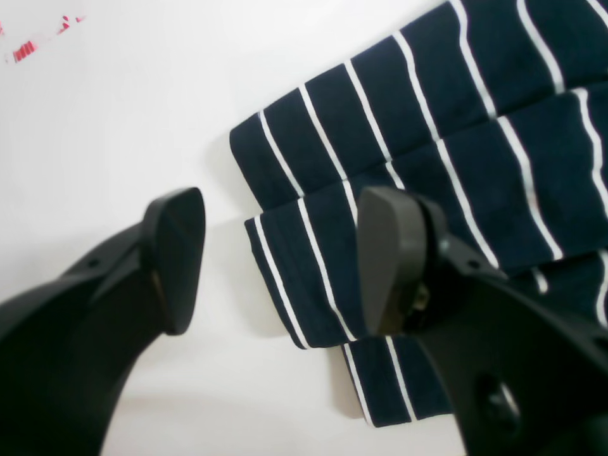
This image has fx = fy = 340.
> Find the distance between the point at [480, 377] and the camera. A rough figure will do.
0.07 m.
> how far away is the point at [605, 214] from the camera in this shot
A rough figure will do.
0.17 m.
> Which of the point at [579, 78] or the point at [90, 327] is the shorter distance from the camera?
The point at [90, 327].
> depth from camera for the point at [260, 309]
A rough figure will do.
0.24 m.
> Give me the range from the camera to the point at [175, 140]. A rough figure will do.
0.23 m.
